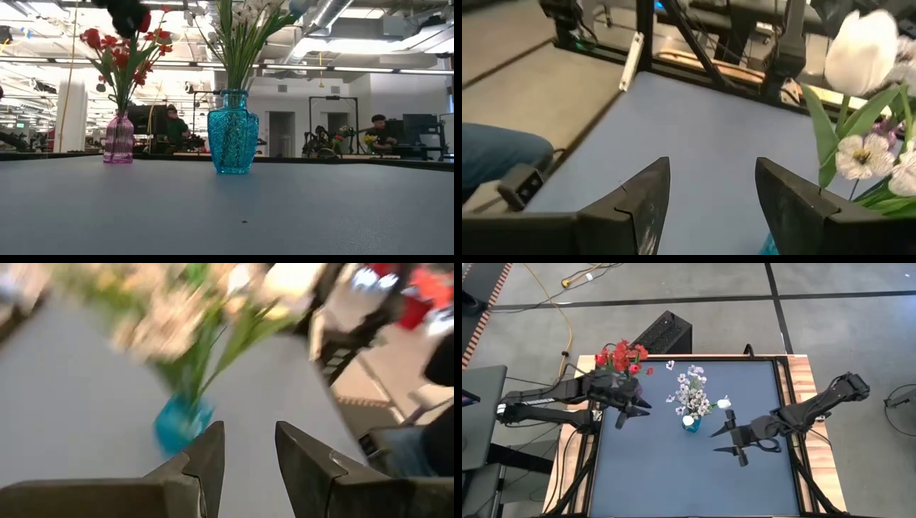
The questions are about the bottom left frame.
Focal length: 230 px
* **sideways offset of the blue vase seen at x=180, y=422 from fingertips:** 7.5 centimeters to the left
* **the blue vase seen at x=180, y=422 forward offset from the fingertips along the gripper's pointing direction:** 18.0 centimeters
